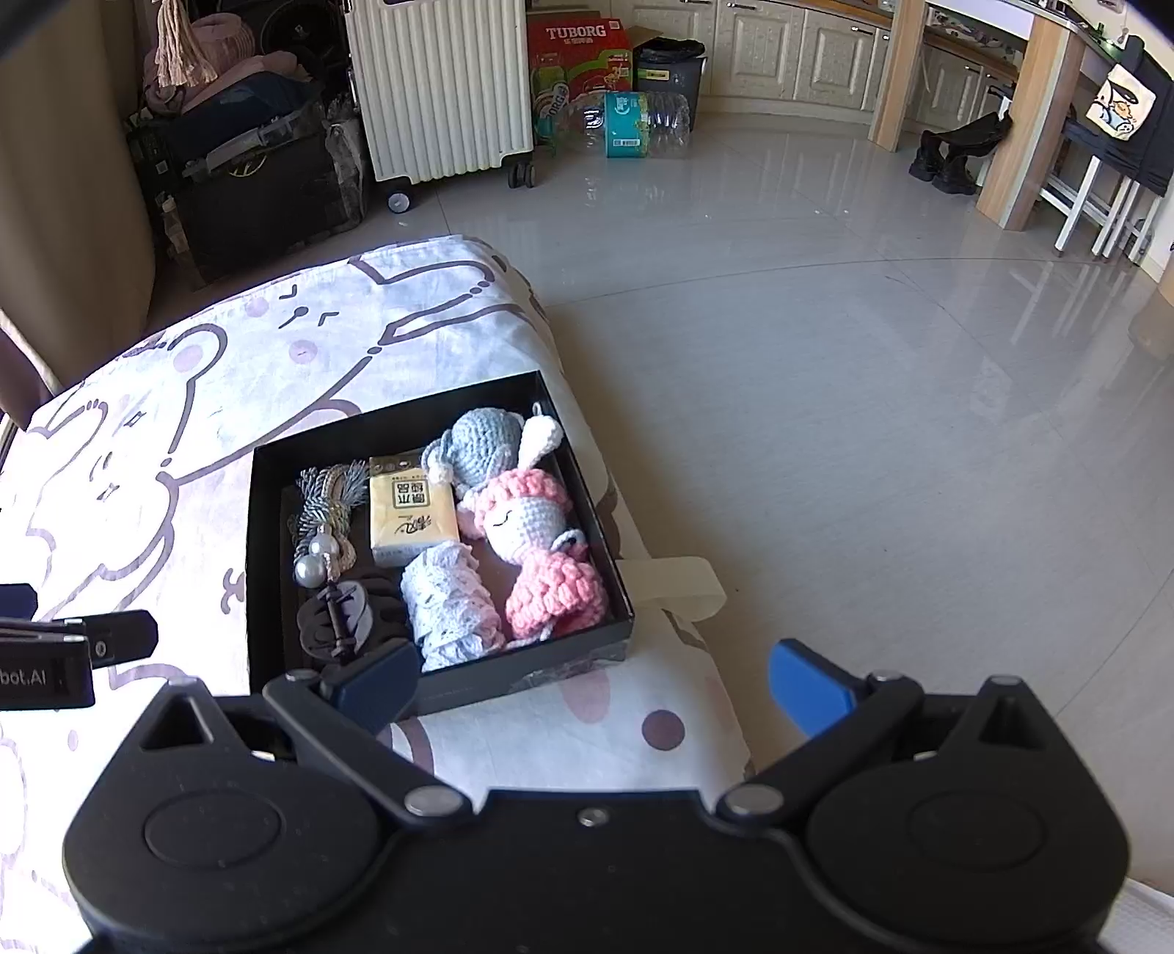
<question>Moving the black box at pixel <397, 428> away from the photo's centre by pushing: which side is the pusher on, left or right?</question>
<answer>right</answer>
<question>Suppose the image is cut in two down the middle and only the right piece is saved. Is the part of the black box at pixel <397, 428> in the saved piece?</question>
<answer>no</answer>
